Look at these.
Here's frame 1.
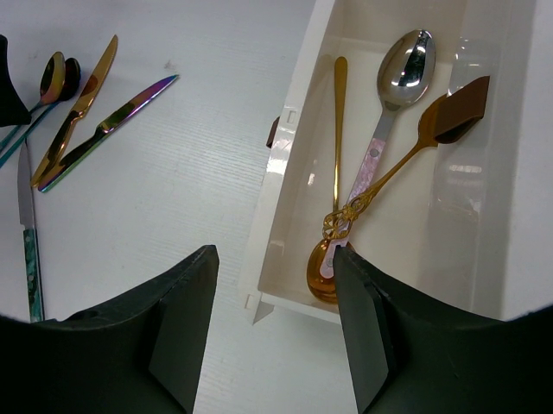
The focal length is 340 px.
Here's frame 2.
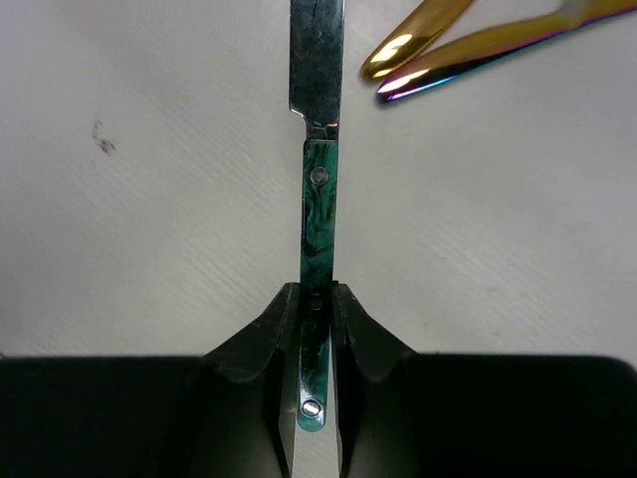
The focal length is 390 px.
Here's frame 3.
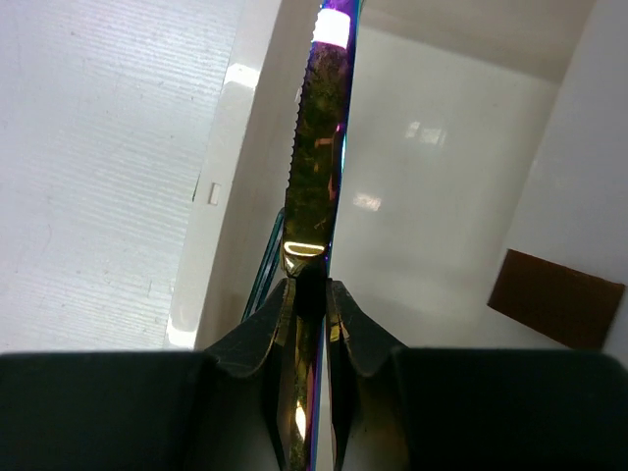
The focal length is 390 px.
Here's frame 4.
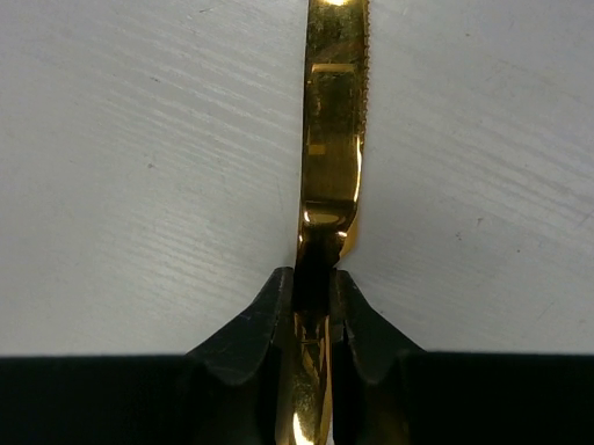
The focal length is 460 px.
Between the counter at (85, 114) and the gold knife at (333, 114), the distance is 75 mm.
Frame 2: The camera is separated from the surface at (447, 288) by 212 mm.
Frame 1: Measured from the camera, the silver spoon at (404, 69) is 264 mm away.
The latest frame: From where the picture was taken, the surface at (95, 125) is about 141 mm away.
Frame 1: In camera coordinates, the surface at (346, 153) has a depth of 282 mm.
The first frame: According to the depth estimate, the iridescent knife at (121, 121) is 412 mm from the camera.
